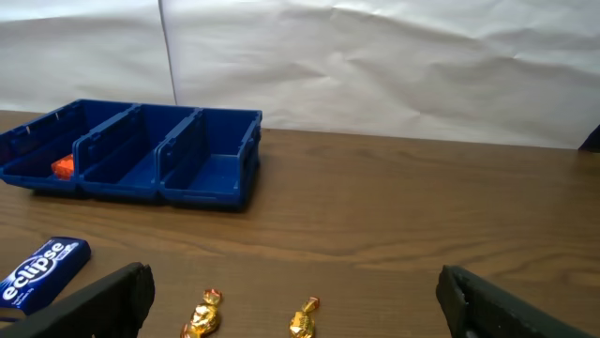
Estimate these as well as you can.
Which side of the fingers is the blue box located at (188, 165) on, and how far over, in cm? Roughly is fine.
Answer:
Left: 16 centimetres.
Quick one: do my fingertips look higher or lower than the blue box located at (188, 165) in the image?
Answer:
Lower.
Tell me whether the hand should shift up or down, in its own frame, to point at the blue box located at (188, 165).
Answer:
Down.
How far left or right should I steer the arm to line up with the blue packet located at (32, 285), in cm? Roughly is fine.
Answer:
Left: 22 centimetres.
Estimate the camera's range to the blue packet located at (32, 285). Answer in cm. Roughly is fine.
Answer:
About 25 centimetres.
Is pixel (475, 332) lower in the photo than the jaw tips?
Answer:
Yes.
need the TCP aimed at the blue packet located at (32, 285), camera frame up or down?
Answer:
Down.
